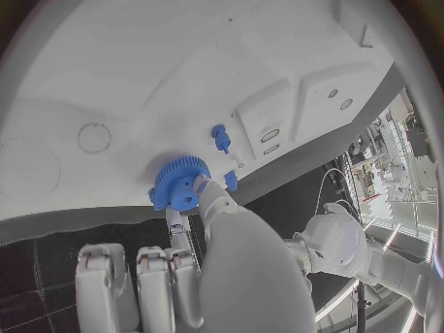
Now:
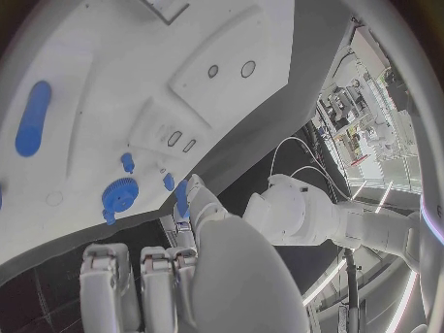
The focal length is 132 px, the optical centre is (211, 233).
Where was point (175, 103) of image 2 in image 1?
[296, 102]
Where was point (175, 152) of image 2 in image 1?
[258, 150]
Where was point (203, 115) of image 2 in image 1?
[299, 125]
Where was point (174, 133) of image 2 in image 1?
[274, 130]
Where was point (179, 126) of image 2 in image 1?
[282, 126]
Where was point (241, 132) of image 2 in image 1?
[301, 152]
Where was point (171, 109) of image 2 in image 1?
[291, 104]
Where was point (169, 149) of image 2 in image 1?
[258, 143]
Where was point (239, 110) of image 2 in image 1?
[317, 133]
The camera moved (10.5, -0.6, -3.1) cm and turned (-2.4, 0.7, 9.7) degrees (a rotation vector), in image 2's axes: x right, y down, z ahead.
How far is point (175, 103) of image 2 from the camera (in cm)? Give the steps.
Same point in image 1: (296, 102)
Lens distortion: too large to triangulate
Depth by eye ≈ 11.7 cm
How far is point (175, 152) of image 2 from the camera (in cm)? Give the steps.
Same point in image 1: (258, 150)
Lens distortion: too large to triangulate
Depth by eye ≈ 19.5 cm
